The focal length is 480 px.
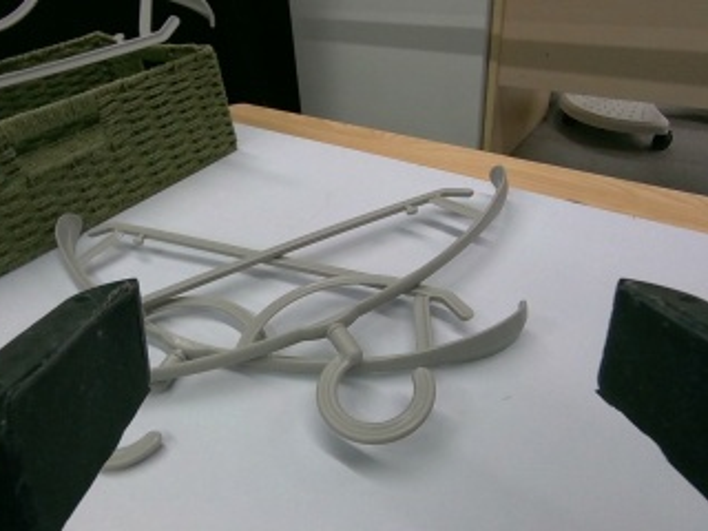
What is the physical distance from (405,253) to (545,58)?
1.23 meters

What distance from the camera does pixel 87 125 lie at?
0.44 metres

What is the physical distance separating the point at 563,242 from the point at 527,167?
0.16 metres

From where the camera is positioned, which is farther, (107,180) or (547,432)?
(107,180)

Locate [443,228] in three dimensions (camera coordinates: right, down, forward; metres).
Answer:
(0.076, -0.031, 0.413)

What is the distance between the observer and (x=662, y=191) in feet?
1.51

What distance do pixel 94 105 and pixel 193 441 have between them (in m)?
0.33

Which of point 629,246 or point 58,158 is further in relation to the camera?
point 58,158

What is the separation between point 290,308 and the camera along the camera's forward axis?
352 millimetres

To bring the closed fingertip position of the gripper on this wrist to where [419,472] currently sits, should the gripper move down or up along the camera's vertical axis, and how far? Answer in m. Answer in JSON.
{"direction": "down", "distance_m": 0.099}

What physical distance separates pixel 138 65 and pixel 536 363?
59.6cm

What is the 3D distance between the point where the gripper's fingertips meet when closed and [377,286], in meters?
0.23

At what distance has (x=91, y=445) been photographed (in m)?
0.07

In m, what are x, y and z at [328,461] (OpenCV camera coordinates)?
(-0.014, 0.104, 0.255)

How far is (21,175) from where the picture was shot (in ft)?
1.31

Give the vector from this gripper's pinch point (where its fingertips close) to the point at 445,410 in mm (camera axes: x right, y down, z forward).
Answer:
(49, 75, 161)

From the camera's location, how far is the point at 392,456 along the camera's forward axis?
0.25 metres

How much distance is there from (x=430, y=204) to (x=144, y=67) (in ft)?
1.40

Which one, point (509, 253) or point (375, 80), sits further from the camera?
point (375, 80)

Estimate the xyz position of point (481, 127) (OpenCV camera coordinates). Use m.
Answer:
(0.403, -0.440, 1.547)

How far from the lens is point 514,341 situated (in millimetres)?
309

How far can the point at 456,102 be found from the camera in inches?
60.69

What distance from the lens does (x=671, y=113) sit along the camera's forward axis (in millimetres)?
1883

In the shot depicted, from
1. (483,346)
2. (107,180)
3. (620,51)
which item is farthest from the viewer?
(620,51)

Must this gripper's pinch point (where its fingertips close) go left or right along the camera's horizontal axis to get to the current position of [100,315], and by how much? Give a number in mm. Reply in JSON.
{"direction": "left", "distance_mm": 43}

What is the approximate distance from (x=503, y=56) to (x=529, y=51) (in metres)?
0.08

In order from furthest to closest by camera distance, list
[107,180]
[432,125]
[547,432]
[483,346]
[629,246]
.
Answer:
1. [432,125]
2. [107,180]
3. [629,246]
4. [483,346]
5. [547,432]
